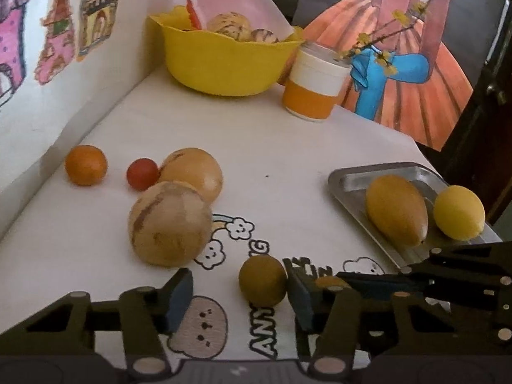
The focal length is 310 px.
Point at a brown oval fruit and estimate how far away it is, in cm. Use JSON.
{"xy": [171, 218], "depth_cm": 16.0}
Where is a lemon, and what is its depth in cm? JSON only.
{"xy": [459, 214], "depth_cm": 25.2}
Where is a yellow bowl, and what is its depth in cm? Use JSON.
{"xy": [208, 62], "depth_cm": 34.7}
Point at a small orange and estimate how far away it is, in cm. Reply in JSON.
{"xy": [86, 163], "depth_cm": 19.8}
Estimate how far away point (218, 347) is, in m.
0.146
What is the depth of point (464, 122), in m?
0.775
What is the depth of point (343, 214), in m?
0.269
